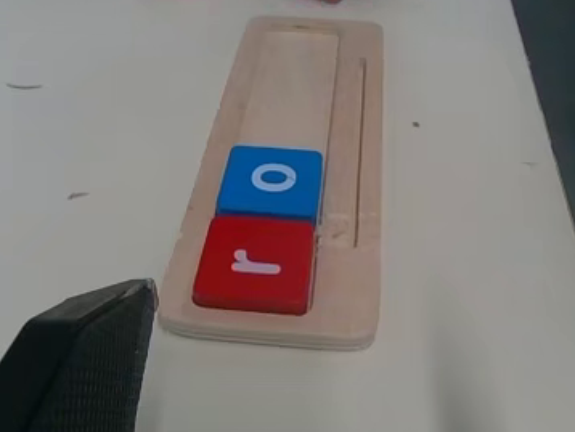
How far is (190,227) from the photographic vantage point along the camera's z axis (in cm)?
21.0

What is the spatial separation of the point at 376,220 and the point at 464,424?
73 millimetres

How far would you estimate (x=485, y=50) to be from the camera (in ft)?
0.968

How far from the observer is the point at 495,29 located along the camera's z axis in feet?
1.010

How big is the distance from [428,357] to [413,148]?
9.4 centimetres

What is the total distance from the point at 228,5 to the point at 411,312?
0.199m

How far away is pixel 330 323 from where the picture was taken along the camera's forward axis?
18.2 cm

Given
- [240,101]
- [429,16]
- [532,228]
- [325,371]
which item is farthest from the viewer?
[429,16]

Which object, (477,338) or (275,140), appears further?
(275,140)

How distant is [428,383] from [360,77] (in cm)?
14.4

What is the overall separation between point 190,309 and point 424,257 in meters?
0.077

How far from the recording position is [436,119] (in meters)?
0.258

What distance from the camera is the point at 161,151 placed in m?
0.243

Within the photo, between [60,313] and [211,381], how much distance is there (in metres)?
0.099

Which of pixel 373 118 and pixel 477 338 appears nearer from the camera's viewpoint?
pixel 477 338

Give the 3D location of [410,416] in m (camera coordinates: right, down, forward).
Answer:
(0.033, 0.054, 0.167)

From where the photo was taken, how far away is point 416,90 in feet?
0.892

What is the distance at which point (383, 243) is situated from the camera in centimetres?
21.1

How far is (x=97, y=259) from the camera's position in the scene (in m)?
0.207

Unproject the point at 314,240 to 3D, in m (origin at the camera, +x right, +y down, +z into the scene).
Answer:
(0.008, 0.008, 0.198)

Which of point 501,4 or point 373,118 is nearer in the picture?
point 373,118

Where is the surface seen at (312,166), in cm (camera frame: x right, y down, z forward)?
(0.9, -1.7, 21.9)

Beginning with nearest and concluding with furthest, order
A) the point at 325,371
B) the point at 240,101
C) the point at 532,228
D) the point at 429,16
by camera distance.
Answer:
the point at 325,371
the point at 532,228
the point at 240,101
the point at 429,16
